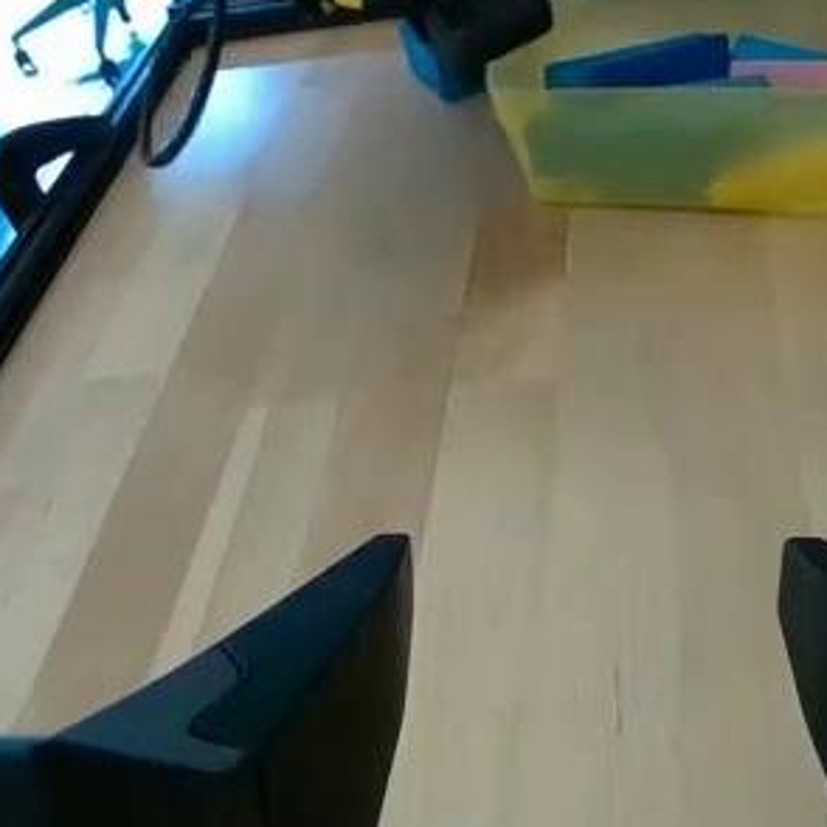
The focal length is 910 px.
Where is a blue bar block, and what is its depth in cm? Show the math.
Location: (673, 63)
Edges: (546, 79), (730, 53)
Apparent size = √((730 - 546)² + (79 - 53)²) = 186 px
Actual size ≈ 9.0 cm
Distance = focal length · actual size / apparent size = 910 · 9.0 / 186 = 44.0 cm
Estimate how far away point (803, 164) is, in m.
0.40
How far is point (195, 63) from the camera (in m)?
0.65
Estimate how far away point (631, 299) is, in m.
0.41
